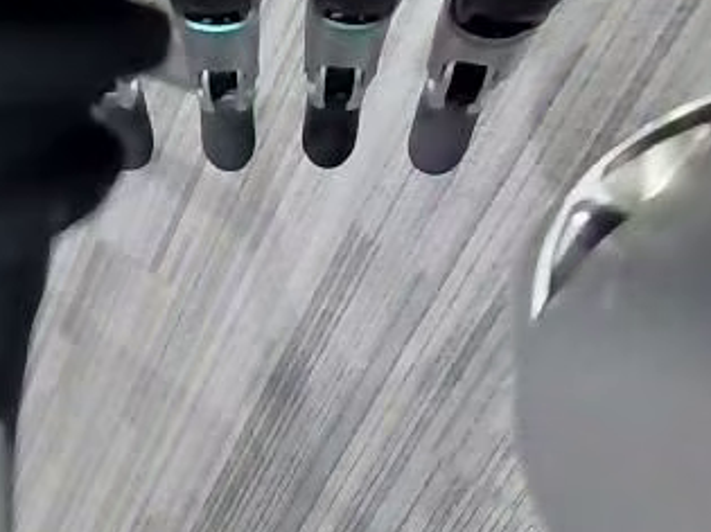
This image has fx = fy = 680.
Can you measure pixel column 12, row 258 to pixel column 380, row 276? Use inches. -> 22.6 in.
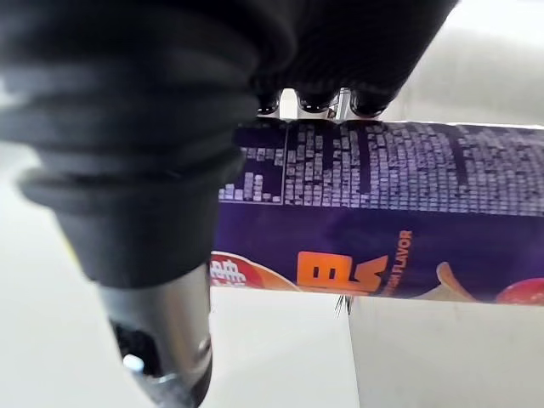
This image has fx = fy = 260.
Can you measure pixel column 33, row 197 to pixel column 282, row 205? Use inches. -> 2.8 in.
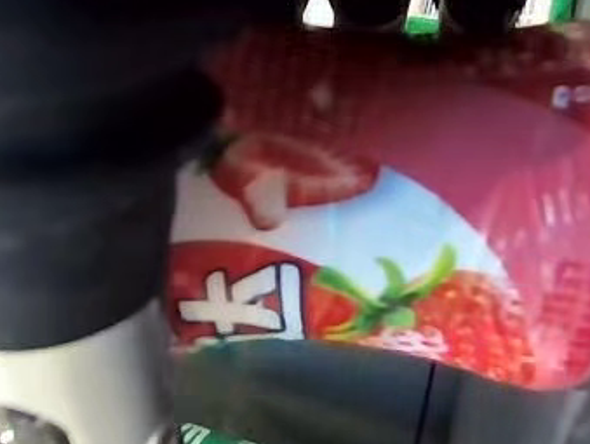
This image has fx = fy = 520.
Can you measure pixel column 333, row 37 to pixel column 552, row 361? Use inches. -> 2.5 in.
